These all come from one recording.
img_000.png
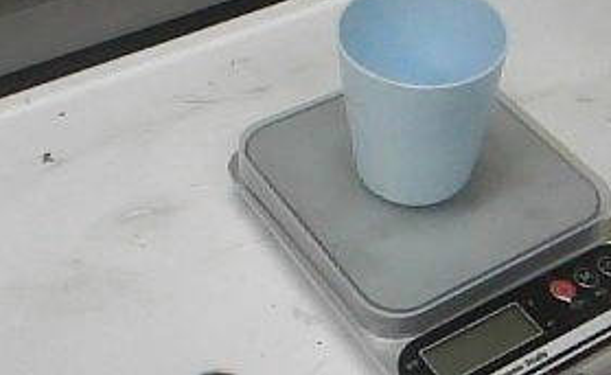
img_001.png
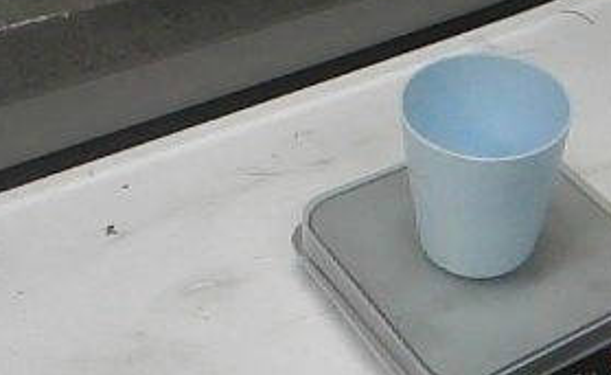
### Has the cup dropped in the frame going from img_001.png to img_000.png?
no

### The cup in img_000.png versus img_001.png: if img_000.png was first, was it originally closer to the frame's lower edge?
no

